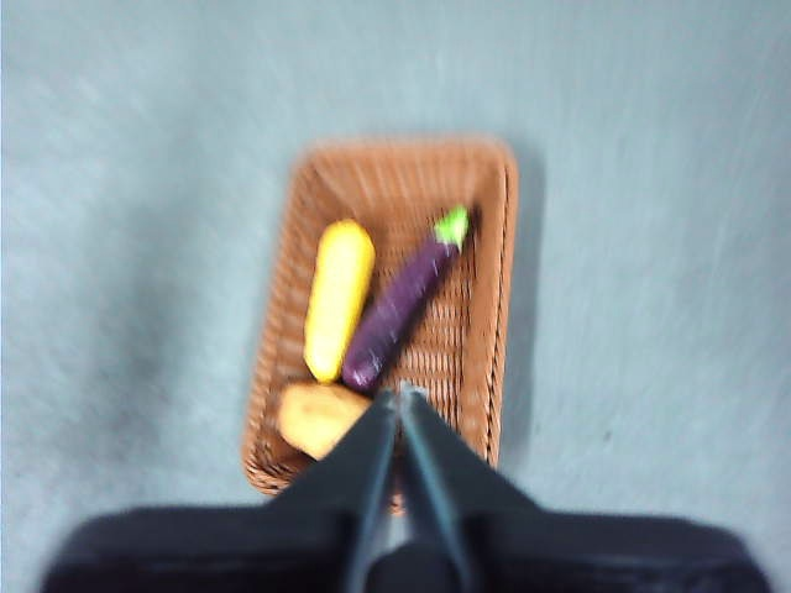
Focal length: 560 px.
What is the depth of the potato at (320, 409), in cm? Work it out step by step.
Actual span ≈ 5.4 cm
Opposite edges: (300, 450), (332, 385)
Span in the image = √((332 - 300)² + (450 - 385)²) = 72 px
Depth = focal length · actual span / span in the image = 560 · 5.4 / 72 = 42.0 cm
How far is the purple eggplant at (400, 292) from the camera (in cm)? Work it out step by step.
Actual span ≈ 3.5 cm
Opposite edges: (387, 284), (423, 307)
Span in the image = √((423 - 387)² + (307 - 284)²) = 43 px
Depth = focal length · actual span / span in the image = 560 · 3.5 / 43 = 45.6 cm
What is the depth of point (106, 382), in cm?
54.1
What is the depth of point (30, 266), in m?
0.602
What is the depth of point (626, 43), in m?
0.531
